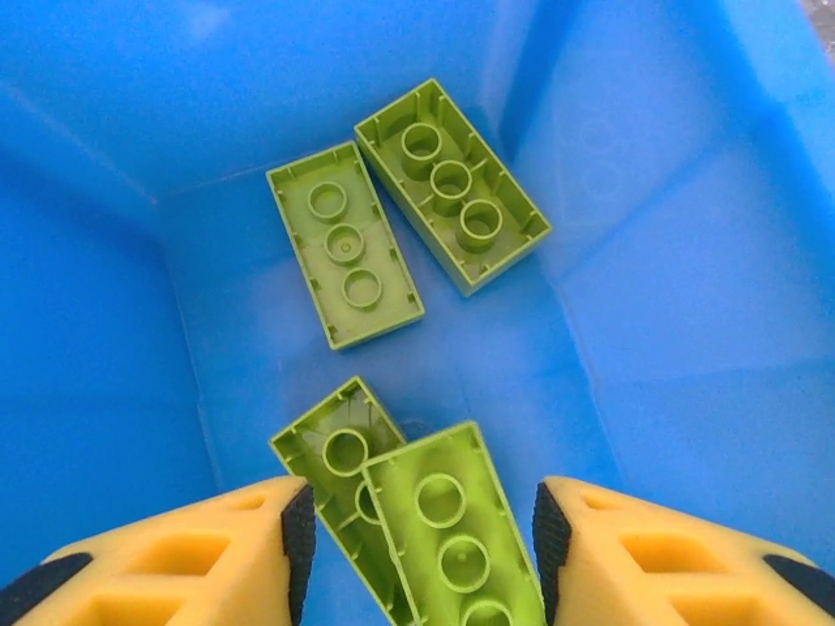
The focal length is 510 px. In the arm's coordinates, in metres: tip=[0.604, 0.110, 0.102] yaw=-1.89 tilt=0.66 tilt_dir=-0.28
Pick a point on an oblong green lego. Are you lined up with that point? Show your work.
Oblong green lego: pixel (459, 554)
Going straight down, the gripper lands at: (428, 477)
Error right in the picture ≈ 0.008 m
Error up in the picture ≈ -0.020 m
Picture right, in the arm's axes = (cos(yaw), sin(yaw)) = (cos(-1.89), sin(-1.89)) = (-0.314, -0.949)
Picture up, in the arm's axes = (-sin(yaw), cos(yaw)) = (0.949, -0.314)
Move = error right × picture right + error up × picture up = 0.008 × (-0.314, -0.949) + (-0.020) × (0.949, -0.314) = (-0.021, -0.001) m
Target = tip + move = (0.604, 0.110) + (-0.021, -0.001) = (0.583, 0.109) m
Length of the move = √((-0.021)² + (-0.001)²) = 0.021 m
Lined up (within 0.02 m)? 0.021 ≥ 0.02, so no
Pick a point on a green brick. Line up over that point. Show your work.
Green brick: pixel (474, 215)
Going straight down, the gripper lands at: (428, 477)
Error right in the picture ≈ 0.014 m
Error up in the picture ≈ 0.077 m
Picture right, in the arm's axes = (cos(yaw), sin(yaw)) = (cos(-1.89), sin(-1.89)) = (-0.314, -0.949)
Picture up, in the arm's axes = (-sin(yaw), cos(yaw)) = (0.949, -0.314)
Move = error right × picture right + error up × picture up = 0.014 × (-0.314, -0.949) + 0.077 × (0.949, -0.314) = (0.069, -0.037) m
Target = tip + move = (0.604, 0.110) + (0.069, -0.037) = (0.673, 0.073) m
Length of the move = √(0.069² + (-0.037)²) = 0.078 m
Lined up already (within 0.02 m)? 0.078 ≥ 0.02, so no
